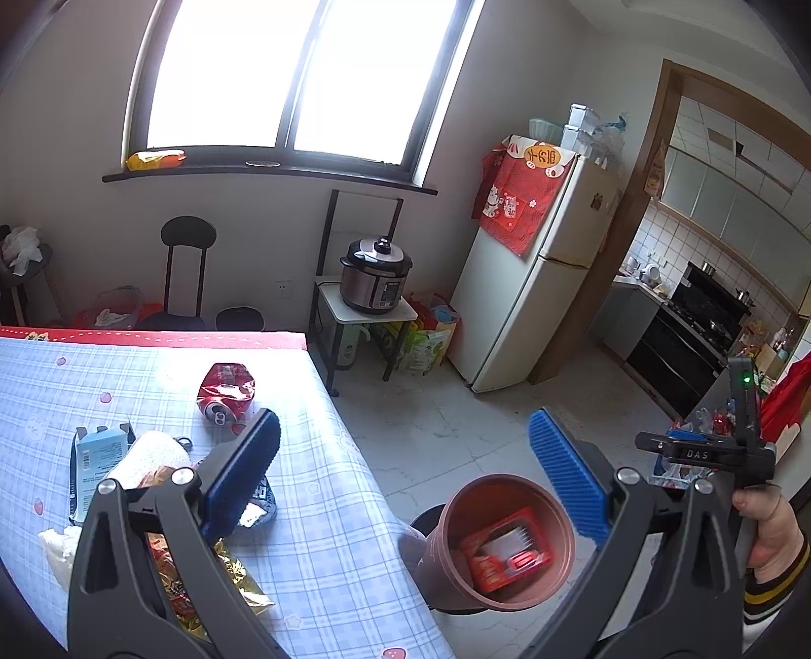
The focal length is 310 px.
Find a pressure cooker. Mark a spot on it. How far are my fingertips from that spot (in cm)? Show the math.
Where the fingertips would meet: at (405, 406), depth ≈ 13.1 cm
Pressure cooker: at (375, 266), depth ≈ 116.4 cm
Forward = object depth - fingertip depth = 116.4 - 13.1 = 103.3 cm
Right of the fingertips ≈ -11.5 cm
Down from the fingertips ≈ -25.5 cm
Total distance = √(forward² + right² + down²) = √(103.3² + (-11.5)² + (-25.5)²) = 107.0 cm
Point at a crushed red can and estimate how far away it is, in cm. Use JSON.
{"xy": [226, 390], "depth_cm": 41.3}
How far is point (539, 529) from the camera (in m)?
0.451
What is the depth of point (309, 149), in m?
1.222
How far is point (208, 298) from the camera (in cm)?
124.0
